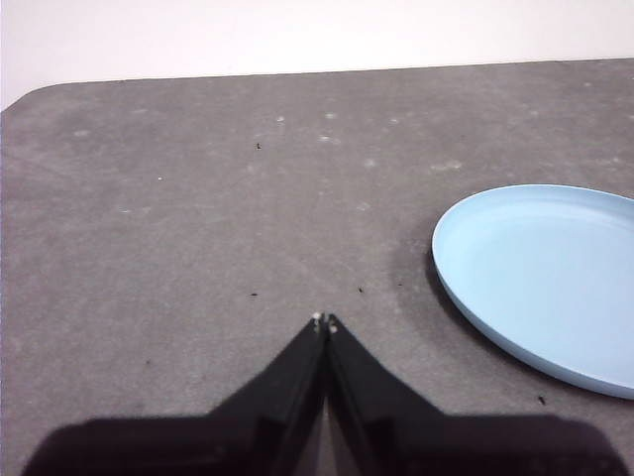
Input: Point x=552, y=238 vs point x=368, y=457: is the first one nearer the camera? Write 1 for yes and 0 for no.
Output: 0
Input: Give me the range from the camera to point x=543, y=125.
Output: About 52.6 cm.
Input: Could you estimate how far point x=22, y=69 is from the camera?
Output: About 66.5 cm.
Input: Tell me which of point x=409, y=429 and point x=449, y=266 sits nearer to the lens.
Output: Point x=409, y=429.
Input: Report the depth value at point x=18, y=260.
Output: About 33.4 cm.
Input: If you stretched a string from point x=543, y=125 straight to point x=449, y=266, how long would it be?
Output: About 31.6 cm.
Input: What's the spatial distance between point x=368, y=457 and point x=409, y=429?
Output: About 1.9 cm.
